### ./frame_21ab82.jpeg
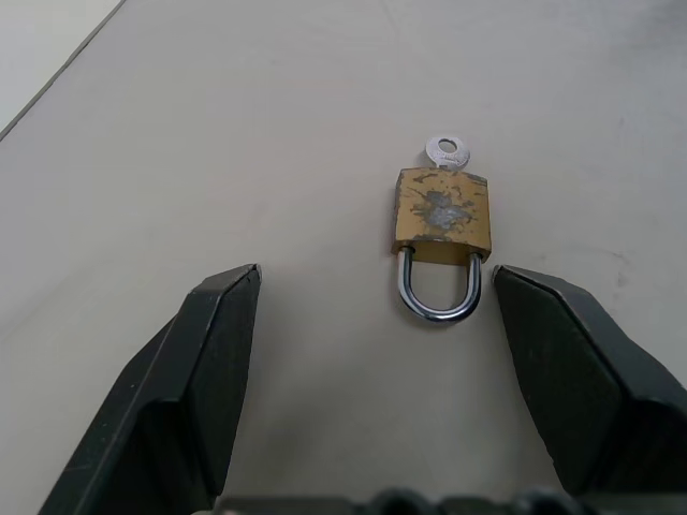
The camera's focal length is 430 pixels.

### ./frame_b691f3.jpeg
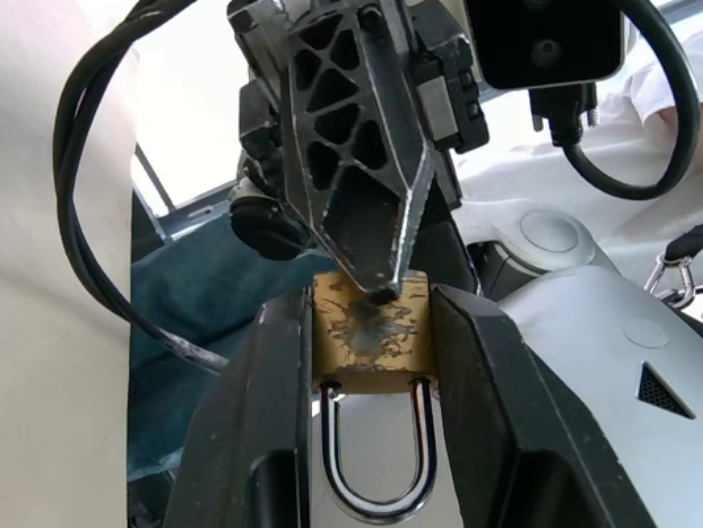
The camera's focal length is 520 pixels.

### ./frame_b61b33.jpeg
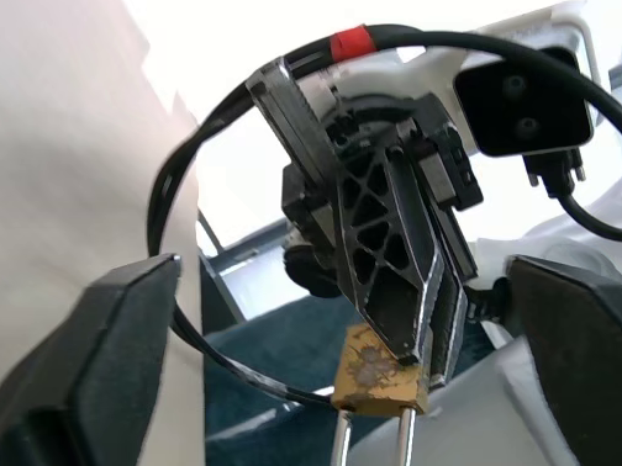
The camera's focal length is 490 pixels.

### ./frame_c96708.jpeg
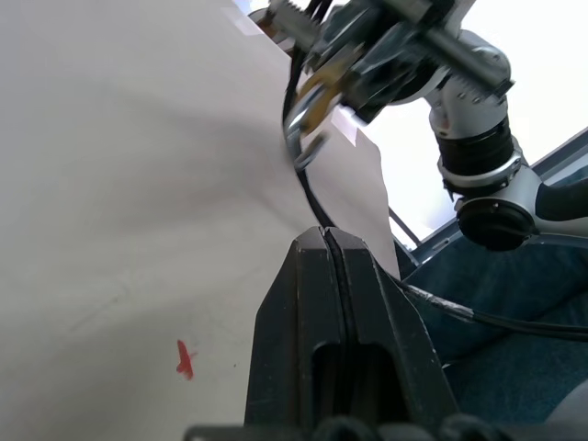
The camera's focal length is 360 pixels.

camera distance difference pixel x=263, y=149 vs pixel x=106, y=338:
19.4 centimetres
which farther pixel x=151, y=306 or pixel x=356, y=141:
pixel x=356, y=141
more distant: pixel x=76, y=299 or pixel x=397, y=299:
pixel x=76, y=299
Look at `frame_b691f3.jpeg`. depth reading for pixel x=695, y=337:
27.1 centimetres
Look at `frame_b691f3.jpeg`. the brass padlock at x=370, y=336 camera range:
9.2 centimetres
